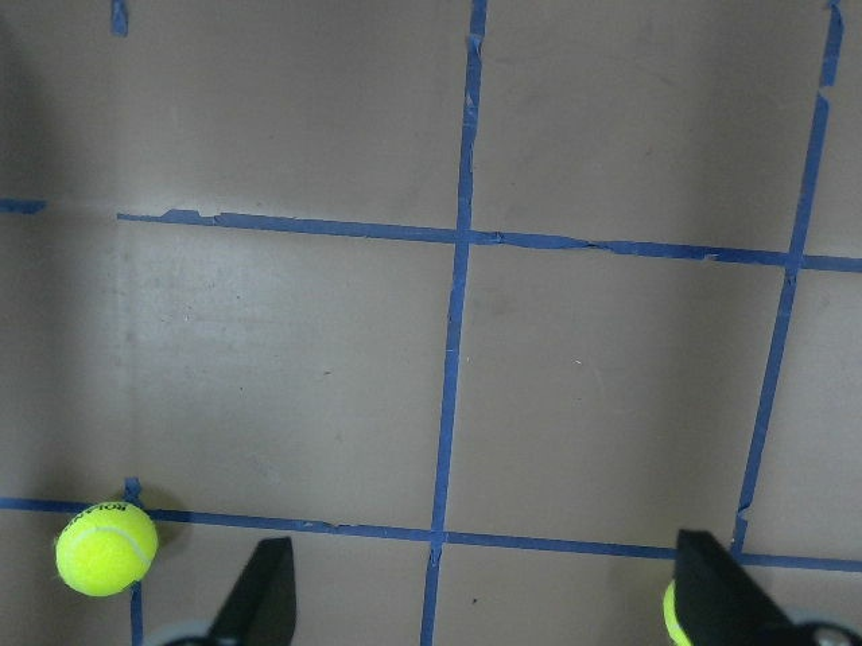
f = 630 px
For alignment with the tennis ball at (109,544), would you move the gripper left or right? left
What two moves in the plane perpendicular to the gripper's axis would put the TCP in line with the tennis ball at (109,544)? 245 mm to the left and 132 mm down
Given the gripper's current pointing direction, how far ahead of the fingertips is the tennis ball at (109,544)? 274 mm
